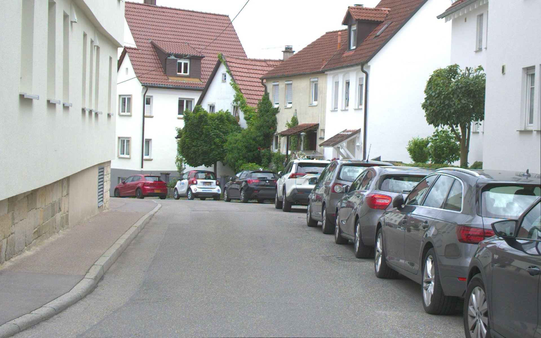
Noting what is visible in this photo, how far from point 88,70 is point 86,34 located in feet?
2.42

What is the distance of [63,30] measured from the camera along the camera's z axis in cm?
1429

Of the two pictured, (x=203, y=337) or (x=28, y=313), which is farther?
(x=28, y=313)

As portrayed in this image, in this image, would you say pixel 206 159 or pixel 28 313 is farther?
pixel 206 159

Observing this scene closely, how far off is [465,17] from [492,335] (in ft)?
94.7

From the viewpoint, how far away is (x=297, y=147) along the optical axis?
165 feet

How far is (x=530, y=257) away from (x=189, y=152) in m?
50.4

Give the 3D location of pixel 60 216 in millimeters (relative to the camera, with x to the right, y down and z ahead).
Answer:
(-3358, 809, 15554)

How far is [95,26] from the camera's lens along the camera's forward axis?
19.0m

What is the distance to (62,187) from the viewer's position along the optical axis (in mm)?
15594

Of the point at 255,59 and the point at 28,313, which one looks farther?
the point at 255,59

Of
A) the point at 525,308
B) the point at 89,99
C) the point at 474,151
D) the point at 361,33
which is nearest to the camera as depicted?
the point at 525,308

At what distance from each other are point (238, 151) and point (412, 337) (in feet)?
145

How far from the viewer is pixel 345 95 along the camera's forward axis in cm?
4470

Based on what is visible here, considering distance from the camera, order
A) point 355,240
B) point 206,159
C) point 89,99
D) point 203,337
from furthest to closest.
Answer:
point 206,159 → point 89,99 → point 355,240 → point 203,337

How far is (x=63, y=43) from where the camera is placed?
1432 centimetres

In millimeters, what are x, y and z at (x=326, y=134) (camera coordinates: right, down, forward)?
(2811, -1471, 46453)

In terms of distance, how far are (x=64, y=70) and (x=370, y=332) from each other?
303 inches

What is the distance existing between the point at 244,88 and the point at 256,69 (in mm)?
2077

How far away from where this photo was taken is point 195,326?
8633 millimetres

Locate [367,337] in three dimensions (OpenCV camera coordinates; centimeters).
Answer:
(84, 144, 818)

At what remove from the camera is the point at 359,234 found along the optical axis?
14.7 metres

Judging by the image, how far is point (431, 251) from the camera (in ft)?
31.5
